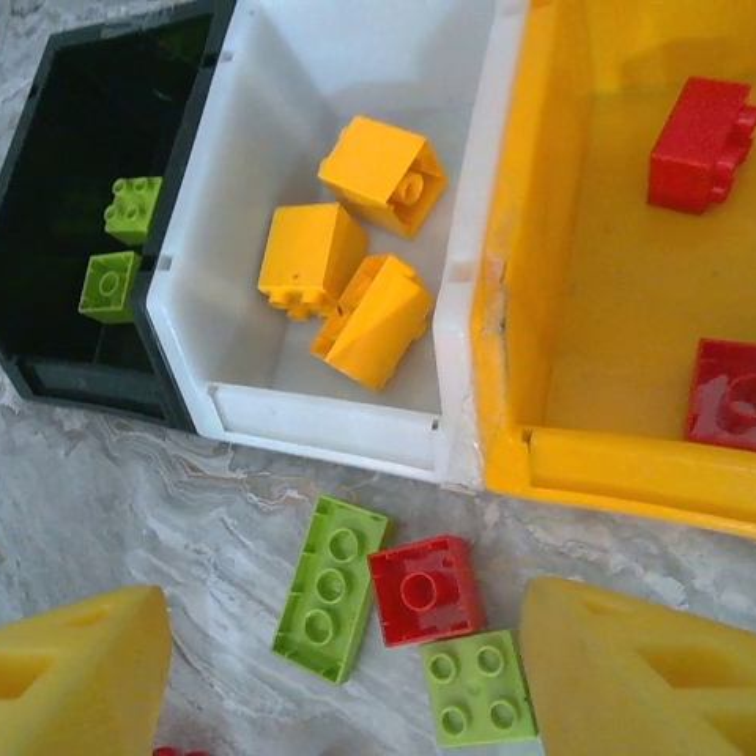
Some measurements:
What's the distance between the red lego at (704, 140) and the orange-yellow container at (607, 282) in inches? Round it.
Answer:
2 inches
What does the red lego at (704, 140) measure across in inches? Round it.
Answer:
1 inch
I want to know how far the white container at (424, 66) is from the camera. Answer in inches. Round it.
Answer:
10 inches
